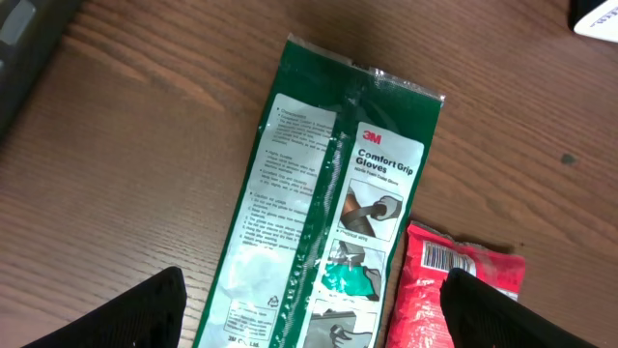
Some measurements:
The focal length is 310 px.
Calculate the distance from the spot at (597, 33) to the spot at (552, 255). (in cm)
It comes to 22.4 centimetres.
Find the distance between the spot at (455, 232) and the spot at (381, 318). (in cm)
About 9.8 centimetres apart.
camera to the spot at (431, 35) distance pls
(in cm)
Maybe 28.2 centimetres.
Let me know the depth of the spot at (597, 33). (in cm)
Looks like 30.8 centimetres.
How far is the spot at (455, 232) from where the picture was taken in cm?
27.6 centimetres or so.
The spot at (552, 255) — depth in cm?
It's 29.3 centimetres away.
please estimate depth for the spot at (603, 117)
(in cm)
I'd estimate 31.3 centimetres.
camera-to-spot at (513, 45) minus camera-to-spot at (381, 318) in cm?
The spot at (513, 45) sits 4.1 centimetres further back.
